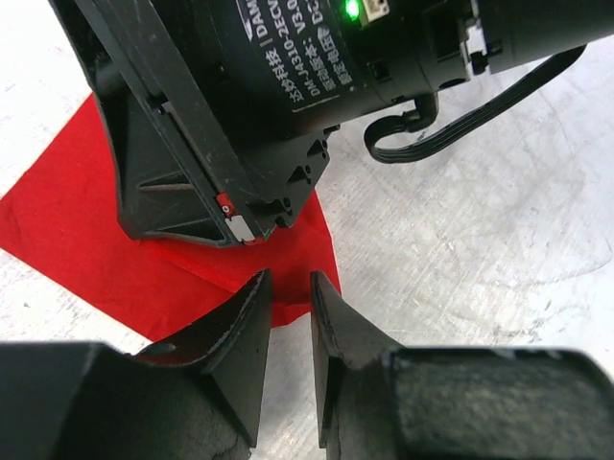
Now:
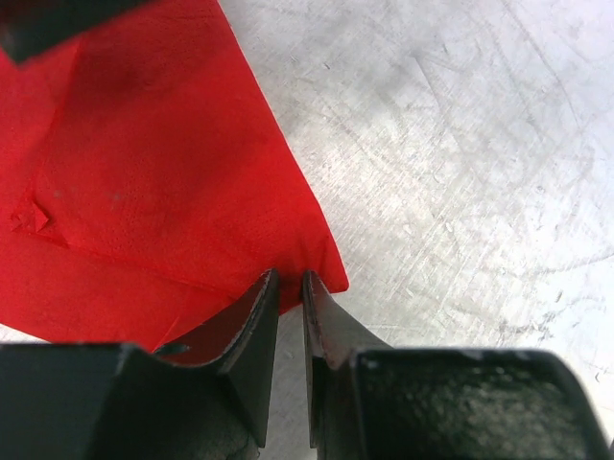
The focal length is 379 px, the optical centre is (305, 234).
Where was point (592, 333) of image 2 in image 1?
[577, 336]
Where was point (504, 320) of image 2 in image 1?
[497, 325]
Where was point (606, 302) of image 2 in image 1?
[591, 310]
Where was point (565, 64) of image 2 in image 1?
[560, 95]
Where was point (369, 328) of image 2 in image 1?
[383, 330]
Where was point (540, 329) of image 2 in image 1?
[530, 333]
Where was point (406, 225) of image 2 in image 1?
[413, 245]
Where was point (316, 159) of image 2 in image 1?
[337, 189]
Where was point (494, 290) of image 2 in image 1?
[490, 300]
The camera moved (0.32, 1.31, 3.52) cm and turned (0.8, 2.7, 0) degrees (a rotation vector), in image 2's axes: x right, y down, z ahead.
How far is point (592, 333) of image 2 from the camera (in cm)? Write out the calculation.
In image 1: (577, 336)
Lens distortion: small
Corrected for the turn = (577, 336) rotated by (-0.8, -2.7, 0) degrees = (552, 338)
Shift in x = 552 - 592 = -40 px
Pixels from centre = 552 - 305 = 247 px
Depth = (focal length × move right - pixels from centre × move ahead) / shift = (379 × 0.32 - 247 × 3.52) / (-40) = (121.28 - 869.44) / (-40) = -748.16 / (-40) = 18.7 cm
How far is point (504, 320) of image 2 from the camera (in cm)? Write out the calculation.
In image 1: (497, 325)
Lens distortion: small
Corrected for the turn = (497, 325) rotated by (-0.8, -2.7, 0) degrees = (476, 329)
Shift in x = 476 - 504 = -28 px
Pixels from centre = 476 - 305 = 171 px
Depth = (focal length × move right - pixels from centre × move ahead) / shift = (379 × 0.32 - 171 × 3.52) / (-28) = (121.28 - 601.92) / (-28) = -480.64 / (-28) = 17.2 cm
